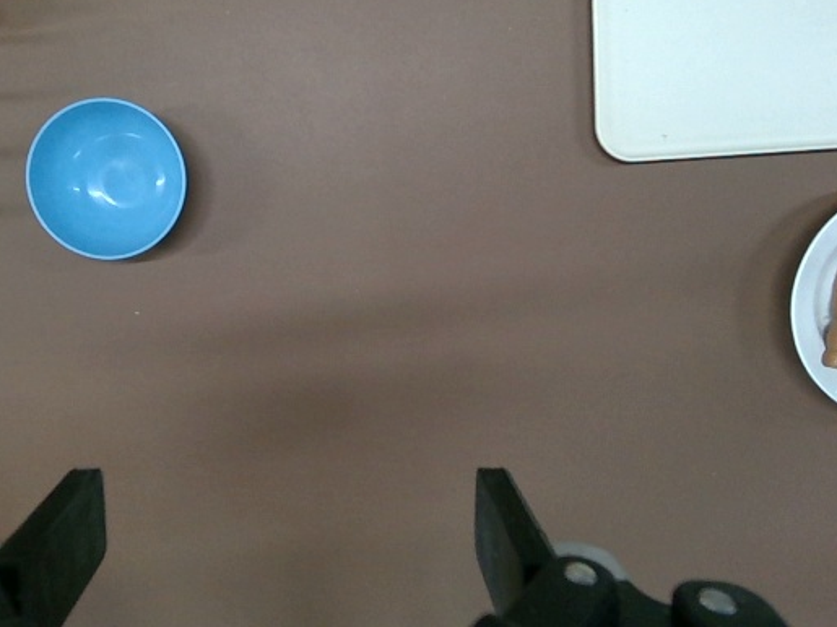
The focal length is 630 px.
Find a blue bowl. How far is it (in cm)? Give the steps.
Position in the image: (104, 163)
Edges: (106, 98), (106, 259)
Span in the image = 259 − 98 = 161 px
True span ≈ 13.6 cm
Depth = focal length × true span ÷ span in the image = 630 × 13.6 ÷ 161 = 53.2 cm
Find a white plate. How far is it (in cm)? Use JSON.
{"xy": [816, 276], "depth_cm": 55.7}
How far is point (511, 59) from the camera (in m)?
0.561
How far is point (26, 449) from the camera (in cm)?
59.9
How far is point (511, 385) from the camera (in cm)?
58.9
